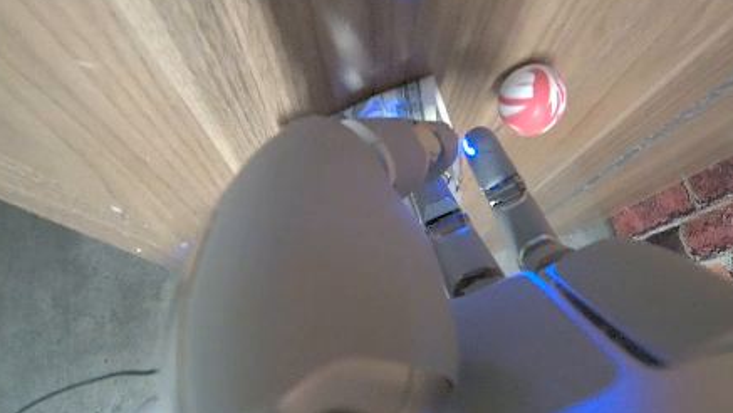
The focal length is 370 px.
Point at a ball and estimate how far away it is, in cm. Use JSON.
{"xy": [527, 98], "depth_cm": 18.3}
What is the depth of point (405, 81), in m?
0.179
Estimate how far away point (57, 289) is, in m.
0.860
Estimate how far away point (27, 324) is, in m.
0.842
